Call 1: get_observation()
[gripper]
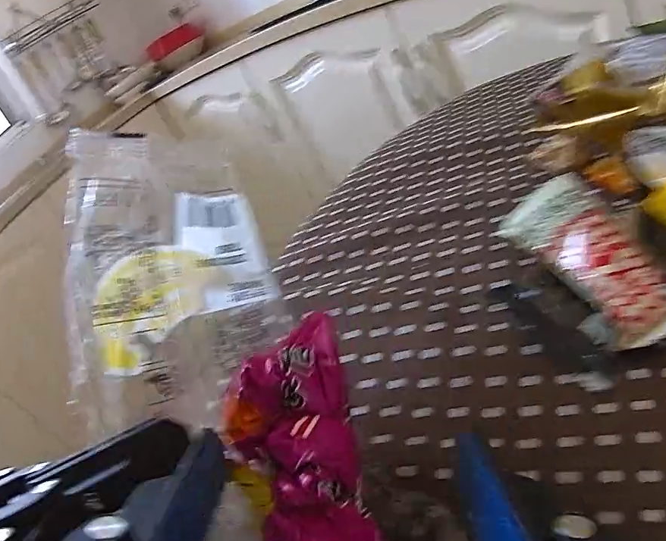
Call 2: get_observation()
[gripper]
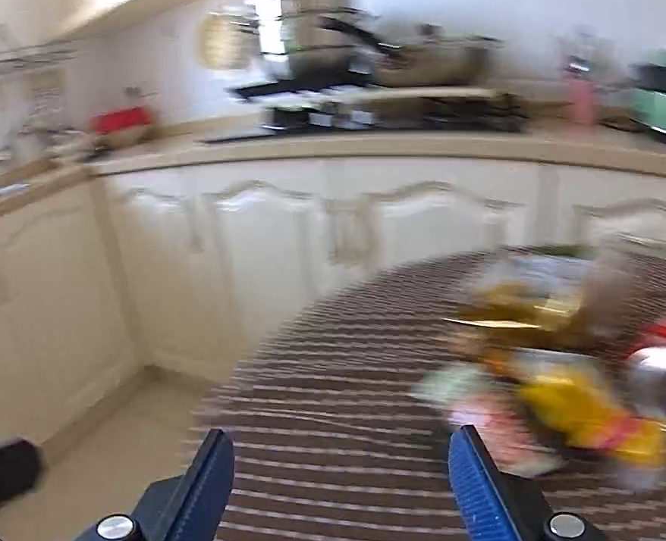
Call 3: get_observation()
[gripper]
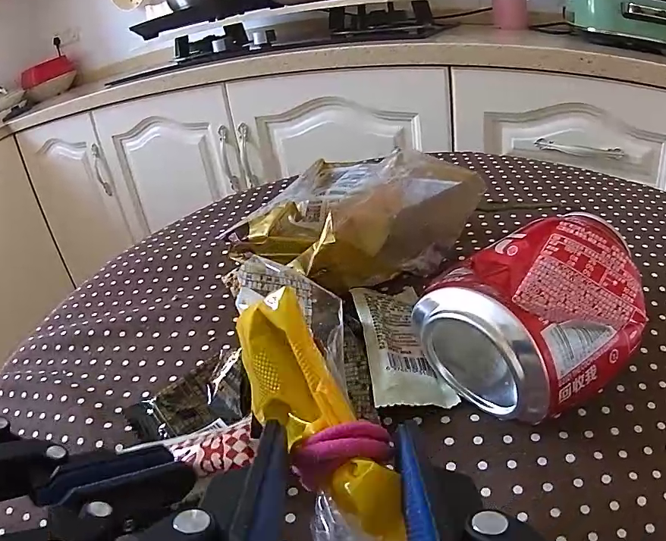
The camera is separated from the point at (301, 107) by 76.0 cm.
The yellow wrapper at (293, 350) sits 12.1 cm from the camera.
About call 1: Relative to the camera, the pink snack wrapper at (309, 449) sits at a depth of 11.0 cm.
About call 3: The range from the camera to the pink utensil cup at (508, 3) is 84.9 cm.
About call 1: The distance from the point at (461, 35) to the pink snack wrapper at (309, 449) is 75.0 cm.
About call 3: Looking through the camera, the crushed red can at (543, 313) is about 15.1 cm away.
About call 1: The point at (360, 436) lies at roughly 15.1 cm from the camera.
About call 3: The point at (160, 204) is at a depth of 102.0 cm.
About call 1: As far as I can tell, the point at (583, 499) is 10.0 cm from the camera.
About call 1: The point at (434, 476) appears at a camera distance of 12.7 cm.
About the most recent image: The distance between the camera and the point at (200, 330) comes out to 24.5 cm.
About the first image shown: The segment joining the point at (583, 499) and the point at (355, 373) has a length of 9.7 cm.
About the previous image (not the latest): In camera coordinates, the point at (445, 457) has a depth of 22.7 cm.
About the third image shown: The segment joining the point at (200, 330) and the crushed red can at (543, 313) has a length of 17.4 cm.
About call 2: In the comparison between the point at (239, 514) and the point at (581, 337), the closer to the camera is the point at (239, 514).
